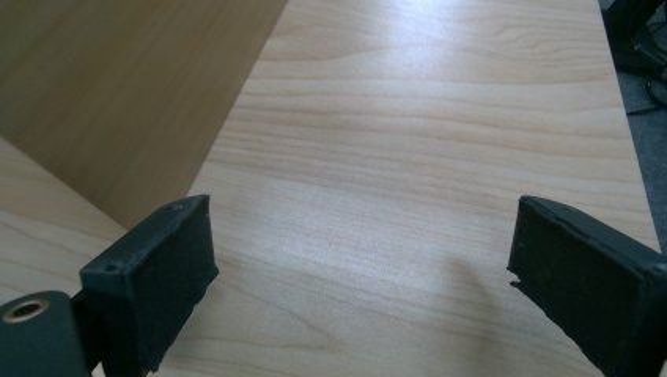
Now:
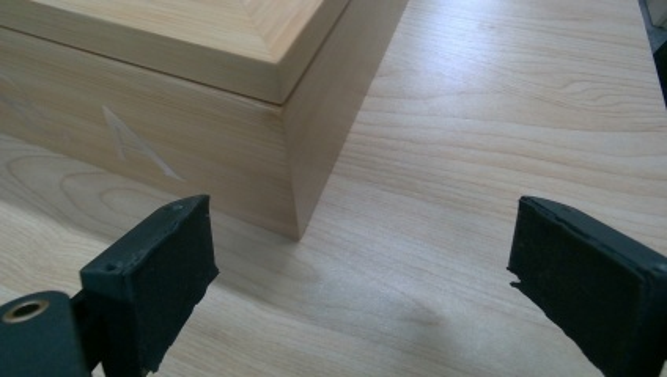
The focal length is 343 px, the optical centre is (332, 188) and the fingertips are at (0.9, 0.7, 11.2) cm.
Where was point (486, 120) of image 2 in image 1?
[406, 79]
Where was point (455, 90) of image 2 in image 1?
[368, 45]
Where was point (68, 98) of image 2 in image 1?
out of view
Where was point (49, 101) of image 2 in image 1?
out of view
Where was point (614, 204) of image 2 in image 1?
[552, 171]
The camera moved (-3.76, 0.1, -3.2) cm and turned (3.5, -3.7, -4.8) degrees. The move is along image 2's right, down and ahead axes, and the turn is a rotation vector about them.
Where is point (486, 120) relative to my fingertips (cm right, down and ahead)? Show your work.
Same point in image 1: (406, 79)
Lens distortion: small
Corrected for the turn = (406, 79) rotated by (-3.5, 3.7, 4.8) degrees = (436, 107)
Shift in x = 436 - 486 = -50 px
Pixels from centre = 436 - 332 = 104 px
Depth = (focal length · move right - pixels from centre · move ahead) / shift = (343 · (-3.76) - 104 · (-3.2)) / (-50) = (-1289.68 - (-332.8)) / (-50) = -956.88 / (-50) = 19.1 cm
Right of the camera = (x - centre x) · depth / focal length = (486 - 332) · 19.1 / 343 = 8.6 cm
Down from the camera = (y - centre y) · depth / focal length = (120 - 188) · 19.1 / 343 = -3.8 cm
From the fingertips = (right, down, depth) - fingertips = (8.6, -3.8, 19.1) - (0.9, 0.7, 11.2) = (7.7, -4.5, 7.9) cm
Between the fingers? no
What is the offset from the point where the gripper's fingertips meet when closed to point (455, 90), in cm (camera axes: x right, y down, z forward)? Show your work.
Same point in image 1: (368, 45)
Lens distortion: small
Corrected for the turn = (368, 45) rotated by (-3.5, 3.7, 4.8) degrees = (400, 72)
Shift in x = 400 - 455 = -55 px
Pixels from centre = 400 - 332 = 68 px
Depth = (focal length · move right - pixels from centre · move ahead) / shift = (343 · (-3.76) - 68 · (-3.2)) / (-55) = (-1289.68 - (-217.6)) / (-55) = -1072.08 / (-55) = 19.5 cm
Right of the camera = (x - centre x) · depth / focal length = (455 - 332) · 19.5 / 343 = 7.0 cm
Down from the camera = (y - centre y) · depth / focal length = (90 - 188) · 19.5 / 343 = -5.6 cm
From the fingertips = (right, down, depth) - fingertips = (7.0, -5.6, 19.5) - (0.9, 0.7, 11.2) = (6.1, -6.3, 8.3) cm
Between the fingers? no
